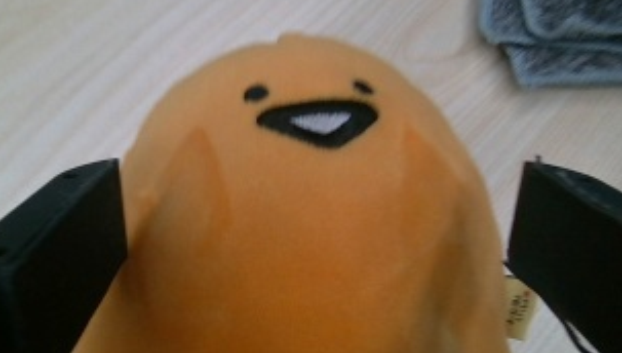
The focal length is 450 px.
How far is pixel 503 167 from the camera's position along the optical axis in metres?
0.21

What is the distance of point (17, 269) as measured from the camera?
6.0 centimetres

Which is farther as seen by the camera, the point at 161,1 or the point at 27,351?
the point at 161,1

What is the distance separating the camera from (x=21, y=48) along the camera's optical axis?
0.22m

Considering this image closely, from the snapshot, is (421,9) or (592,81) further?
(421,9)

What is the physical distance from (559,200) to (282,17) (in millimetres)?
180

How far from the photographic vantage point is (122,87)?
0.706 ft

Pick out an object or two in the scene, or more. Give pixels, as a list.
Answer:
- orange plush toy (304, 251)

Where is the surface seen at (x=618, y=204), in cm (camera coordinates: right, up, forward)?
(5.3, -0.5, 8.1)

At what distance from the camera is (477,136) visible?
0.22 m

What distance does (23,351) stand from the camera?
62 mm

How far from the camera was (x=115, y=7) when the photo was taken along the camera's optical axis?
23.0 centimetres

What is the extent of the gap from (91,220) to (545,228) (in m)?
0.09

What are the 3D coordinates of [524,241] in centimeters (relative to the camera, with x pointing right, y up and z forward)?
(4.5, -1.4, 9.9)

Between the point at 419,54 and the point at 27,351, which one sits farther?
the point at 419,54

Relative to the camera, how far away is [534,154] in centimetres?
21.5

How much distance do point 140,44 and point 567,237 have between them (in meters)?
0.21

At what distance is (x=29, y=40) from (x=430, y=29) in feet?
0.69
